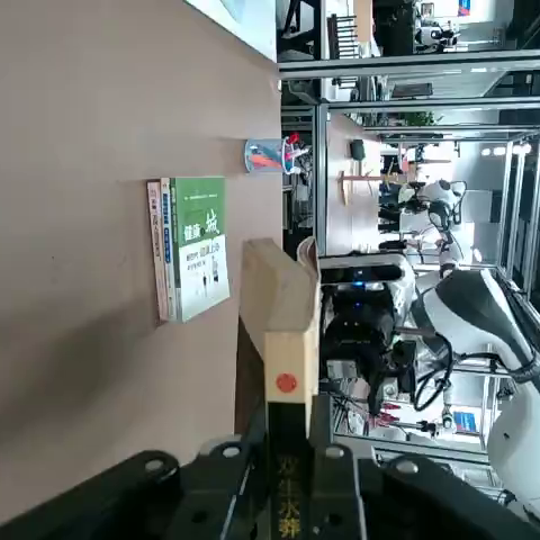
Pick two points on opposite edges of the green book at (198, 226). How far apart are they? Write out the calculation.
Actual size ≈ 23.3 cm
Endpoints: (196, 178), (202, 310)
Size in the image = √((202 − 196)² + (310 − 178)²) = 132 px
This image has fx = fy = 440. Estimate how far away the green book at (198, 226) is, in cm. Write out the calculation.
Distance from the camera = focal length × actual size / size in the image = 440 × 23.3 / 132 = 77.7 cm
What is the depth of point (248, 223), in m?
1.084
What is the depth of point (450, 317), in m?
0.531
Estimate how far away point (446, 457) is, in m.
1.397
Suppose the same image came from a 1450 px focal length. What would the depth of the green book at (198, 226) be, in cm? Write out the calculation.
Distance from the camera = focal length × actual size / size in the image = 1450 × 23.3 / 132 = 255.9 cm
